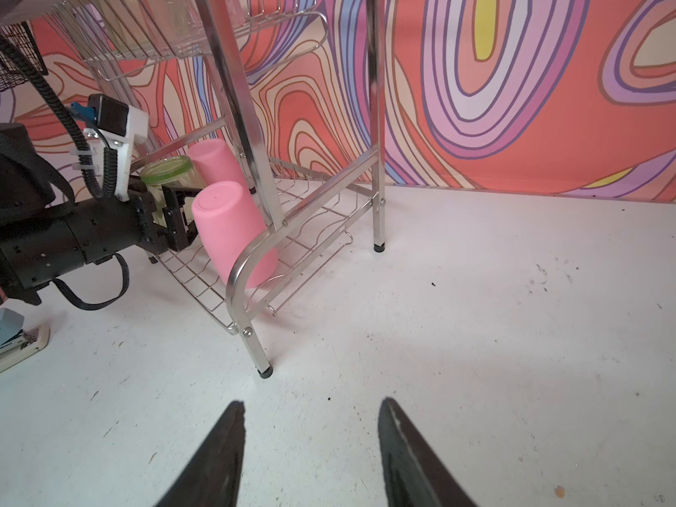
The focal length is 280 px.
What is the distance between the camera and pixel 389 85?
18.99 inches

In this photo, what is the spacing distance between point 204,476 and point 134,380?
358 millimetres

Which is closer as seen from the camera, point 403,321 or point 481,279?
point 403,321

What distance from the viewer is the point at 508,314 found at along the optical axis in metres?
0.346

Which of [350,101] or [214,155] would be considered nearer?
[214,155]

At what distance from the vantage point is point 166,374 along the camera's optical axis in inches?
12.81

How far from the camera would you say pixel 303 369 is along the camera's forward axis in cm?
31.7

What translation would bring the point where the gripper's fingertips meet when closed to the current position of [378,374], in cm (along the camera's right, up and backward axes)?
(5.3, -7.1, -21.5)

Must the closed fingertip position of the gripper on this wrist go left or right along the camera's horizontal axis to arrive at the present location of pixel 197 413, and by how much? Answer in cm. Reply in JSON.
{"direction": "left", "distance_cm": 14.2}

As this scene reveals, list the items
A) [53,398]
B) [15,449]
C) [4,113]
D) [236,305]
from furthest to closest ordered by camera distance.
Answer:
[4,113], [53,398], [15,449], [236,305]

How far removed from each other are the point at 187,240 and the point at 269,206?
14.2 centimetres

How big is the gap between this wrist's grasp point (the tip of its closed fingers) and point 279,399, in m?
0.231

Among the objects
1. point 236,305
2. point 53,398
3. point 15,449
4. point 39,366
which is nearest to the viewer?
point 236,305

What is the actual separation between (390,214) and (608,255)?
10.73 inches

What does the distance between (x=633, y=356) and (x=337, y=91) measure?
0.505 meters

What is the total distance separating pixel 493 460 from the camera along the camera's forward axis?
0.254 meters

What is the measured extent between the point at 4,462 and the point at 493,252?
2.061ft

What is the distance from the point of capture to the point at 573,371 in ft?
0.979

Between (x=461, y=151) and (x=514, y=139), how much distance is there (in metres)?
0.074

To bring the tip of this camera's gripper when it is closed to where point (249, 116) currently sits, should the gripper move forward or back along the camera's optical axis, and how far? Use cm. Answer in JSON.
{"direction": "forward", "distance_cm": 9.1}

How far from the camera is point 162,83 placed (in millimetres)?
599

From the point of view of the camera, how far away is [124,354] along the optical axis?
34.8 cm

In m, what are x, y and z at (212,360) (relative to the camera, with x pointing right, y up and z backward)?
(-0.156, -0.123, -0.334)

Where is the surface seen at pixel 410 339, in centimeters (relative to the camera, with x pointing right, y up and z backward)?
(8.0, -9.2, -33.3)

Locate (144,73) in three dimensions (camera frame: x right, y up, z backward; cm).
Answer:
(-44.1, 38.4, -59.5)

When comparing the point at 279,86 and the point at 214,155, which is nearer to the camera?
the point at 214,155

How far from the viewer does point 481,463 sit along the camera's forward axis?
0.252 metres
